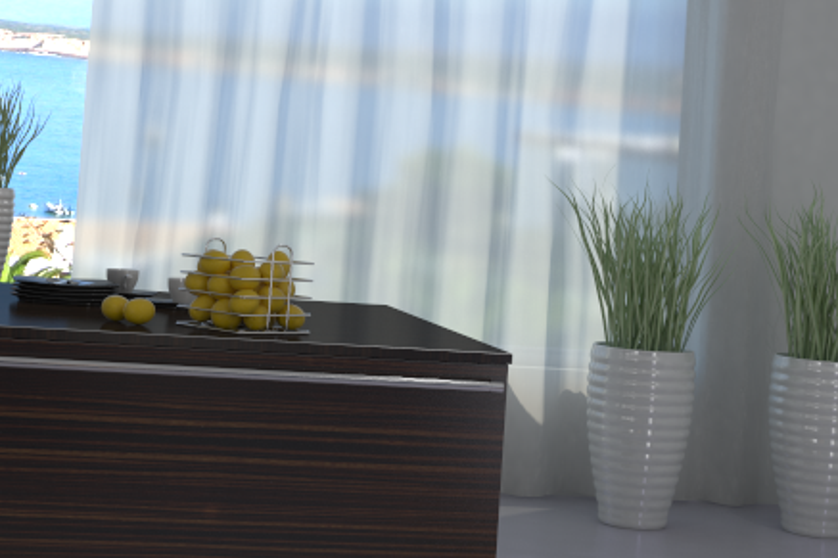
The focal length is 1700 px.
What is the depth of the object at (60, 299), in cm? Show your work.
Edge pixels: (13, 295), (102, 301)
Real span ≈ 19.8 cm
Span in pixels = sqrt((102 - 13)^2 + (301 - 295)^2) = 89 px
Distance from the camera = focal length * real span / span in pixels = 1700 * 19.8 / 89 = 378.2 cm
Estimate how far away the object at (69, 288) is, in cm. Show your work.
Edge pixels: (11, 285), (114, 288)
Real span ≈ 23.0 cm
Span in pixels = sqrt((114 - 11)^2 + (288 - 285)^2) = 103 px
Distance from the camera = focal length * real span / span in pixels = 1700 * 23.0 / 103 = 379.6 cm
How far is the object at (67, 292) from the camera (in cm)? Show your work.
Edge pixels: (13, 291), (108, 295)
Real span ≈ 21.2 cm
Span in pixels = sqrt((108 - 13)^2 + (295 - 291)^2) = 95 px
Distance from the camera = focal length * real span / span in pixels = 1700 * 21.2 / 95 = 379.4 cm
